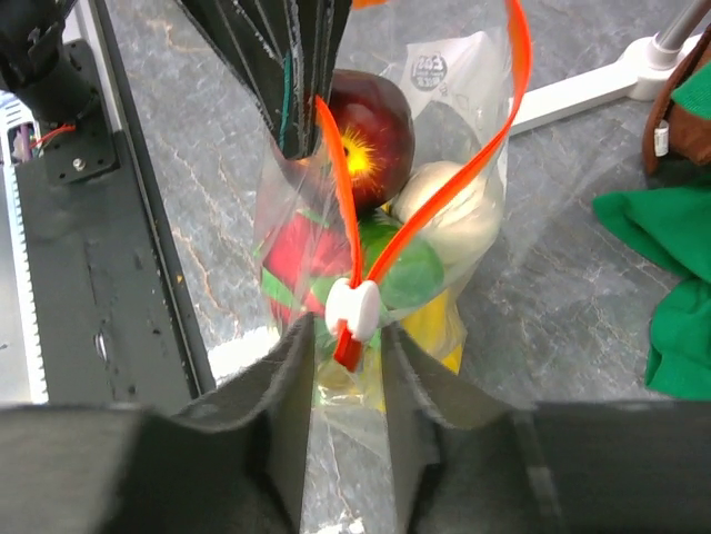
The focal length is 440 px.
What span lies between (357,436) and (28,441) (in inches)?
12.77

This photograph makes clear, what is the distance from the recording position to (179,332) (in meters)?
0.38

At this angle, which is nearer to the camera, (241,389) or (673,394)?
(241,389)

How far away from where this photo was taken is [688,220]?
1.139 feet

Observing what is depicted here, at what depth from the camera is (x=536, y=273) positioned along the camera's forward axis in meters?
0.38

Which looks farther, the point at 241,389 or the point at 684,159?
the point at 684,159

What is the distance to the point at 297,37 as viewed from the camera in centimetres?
14.4

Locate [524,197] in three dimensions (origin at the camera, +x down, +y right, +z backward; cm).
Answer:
(-6.6, 16.0, -40.4)

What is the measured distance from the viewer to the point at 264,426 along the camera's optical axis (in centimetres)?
6.4

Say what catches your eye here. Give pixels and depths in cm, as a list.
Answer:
- slider (353, 308): 12.3 cm

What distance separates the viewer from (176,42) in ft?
1.68

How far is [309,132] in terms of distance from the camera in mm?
172

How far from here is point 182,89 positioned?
0.48 metres

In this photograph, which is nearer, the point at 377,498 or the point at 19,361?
the point at 377,498

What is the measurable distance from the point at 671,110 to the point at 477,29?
9.25 inches

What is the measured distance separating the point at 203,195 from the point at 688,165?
18.03 inches

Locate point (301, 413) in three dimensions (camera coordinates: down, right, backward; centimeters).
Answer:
(3.4, -1.2, -10.2)

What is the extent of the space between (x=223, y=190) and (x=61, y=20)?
20.7 centimetres
